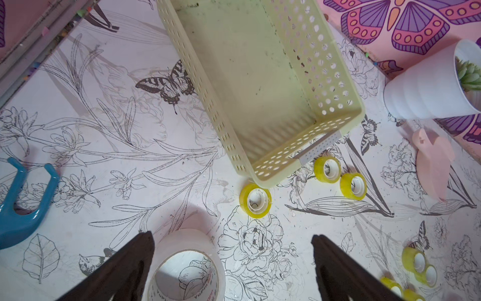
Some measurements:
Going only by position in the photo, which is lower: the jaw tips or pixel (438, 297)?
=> pixel (438, 297)
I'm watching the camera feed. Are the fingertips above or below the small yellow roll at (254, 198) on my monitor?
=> below
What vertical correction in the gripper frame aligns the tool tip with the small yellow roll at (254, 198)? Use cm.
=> 10.4 centimeters down
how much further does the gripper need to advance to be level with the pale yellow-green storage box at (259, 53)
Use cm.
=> roughly 28.9 centimeters
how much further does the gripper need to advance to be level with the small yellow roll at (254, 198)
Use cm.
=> roughly 14.8 centimeters
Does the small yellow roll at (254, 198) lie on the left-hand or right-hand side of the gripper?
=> right
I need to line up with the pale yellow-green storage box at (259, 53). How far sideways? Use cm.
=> 4.9 centimeters right
